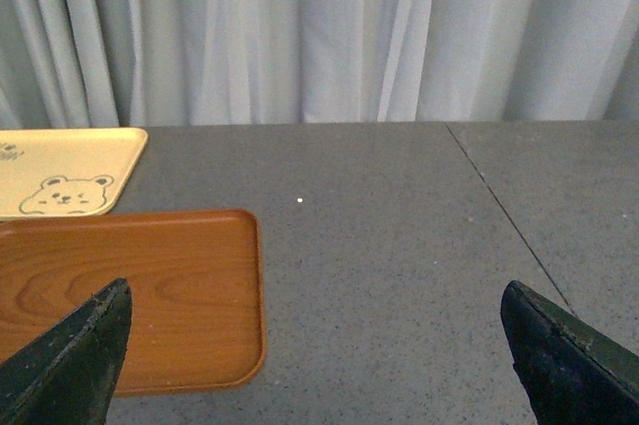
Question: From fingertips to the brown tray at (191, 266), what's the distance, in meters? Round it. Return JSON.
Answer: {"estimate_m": 0.37}

